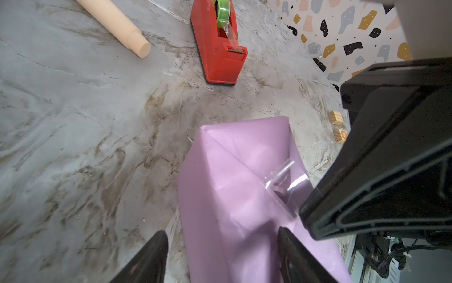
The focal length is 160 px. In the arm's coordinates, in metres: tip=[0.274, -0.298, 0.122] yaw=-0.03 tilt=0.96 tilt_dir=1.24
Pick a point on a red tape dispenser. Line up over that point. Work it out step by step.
Red tape dispenser: pixel (212, 17)
Going straight down, the gripper lands at: (221, 241)
Error right in the picture ≈ 0.003 m
Error up in the picture ≈ 0.293 m
Picture right, in the arm's axes = (cos(yaw), sin(yaw)) = (cos(-0.03), sin(-0.03)) = (1.000, -0.030)
Picture up, in the arm's axes = (-sin(yaw), cos(yaw)) = (0.030, 1.000)
Move = error right · picture right + error up · picture up = 0.003 · (1.000, -0.030) + 0.293 · (0.030, 1.000) = (0.012, 0.293) m
Goal = tip + move = (0.274, -0.298) + (0.012, 0.293) = (0.286, -0.005) m
Length of the move = √(0.012² + 0.293²) = 0.293 m
Lined up already (within 0.02 m)? 0.293 ≥ 0.02, so no
